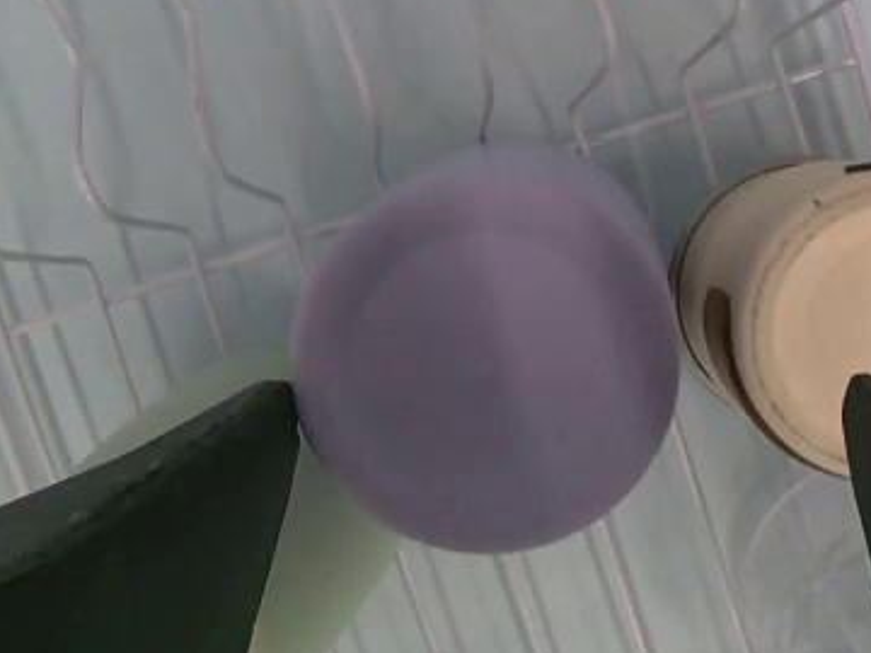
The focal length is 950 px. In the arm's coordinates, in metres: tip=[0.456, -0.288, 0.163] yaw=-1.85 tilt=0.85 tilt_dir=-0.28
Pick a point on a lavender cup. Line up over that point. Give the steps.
Lavender cup: pixel (487, 349)
Where the gripper would land: (567, 400)
Gap right in the picture: about -0.013 m
Gap up in the picture: about 0.009 m
Picture right, in the arm's axes = (cos(yaw), sin(yaw)) = (cos(-1.85), sin(-1.85)) = (-0.276, -0.961)
Picture up, in the arm's axes = (-sin(yaw), cos(yaw)) = (0.961, -0.276)
Move = gap right * picture right + gap up * picture up = -0.013 * (-0.276, -0.961) + 0.009 * (0.961, -0.276) = (0.012, 0.010) m
Target = tip + move = (0.456, -0.288) + (0.012, 0.010) = (0.468, -0.278) m
Distance to move = sqrt(0.012^2 + 0.010^2) = 0.016 m
Lined up to begin with (within 0.02 m)? 0.016 < 0.02, so yes
